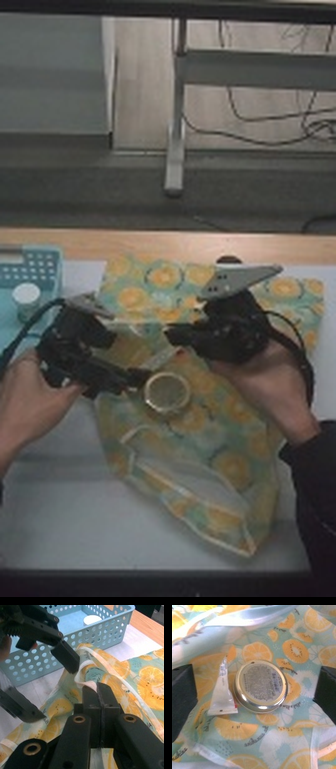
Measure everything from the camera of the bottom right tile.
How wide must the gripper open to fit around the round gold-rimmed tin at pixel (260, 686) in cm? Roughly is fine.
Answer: 7 centimeters
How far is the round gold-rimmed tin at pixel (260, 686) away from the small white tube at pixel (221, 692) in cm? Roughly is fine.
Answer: 5 centimeters
